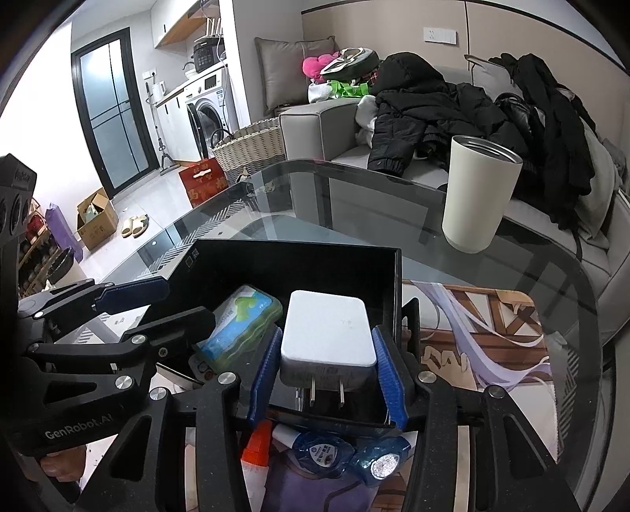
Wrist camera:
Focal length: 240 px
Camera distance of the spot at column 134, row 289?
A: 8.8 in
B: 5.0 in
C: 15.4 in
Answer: B
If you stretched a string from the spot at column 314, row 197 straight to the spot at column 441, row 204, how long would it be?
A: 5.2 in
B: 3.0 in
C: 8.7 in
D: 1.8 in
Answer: C
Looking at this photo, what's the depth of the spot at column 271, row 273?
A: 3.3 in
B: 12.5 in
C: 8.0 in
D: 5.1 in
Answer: C
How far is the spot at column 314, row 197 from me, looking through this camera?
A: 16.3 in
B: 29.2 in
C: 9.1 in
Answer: A
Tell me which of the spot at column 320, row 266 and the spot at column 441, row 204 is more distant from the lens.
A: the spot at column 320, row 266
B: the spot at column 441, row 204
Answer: B
